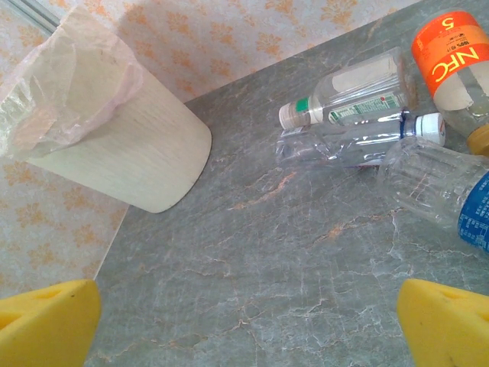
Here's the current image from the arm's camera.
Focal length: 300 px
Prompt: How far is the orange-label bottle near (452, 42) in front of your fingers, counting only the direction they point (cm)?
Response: 22.9

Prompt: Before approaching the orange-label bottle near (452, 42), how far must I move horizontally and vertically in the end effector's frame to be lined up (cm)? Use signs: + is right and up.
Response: 18.6, 6.8

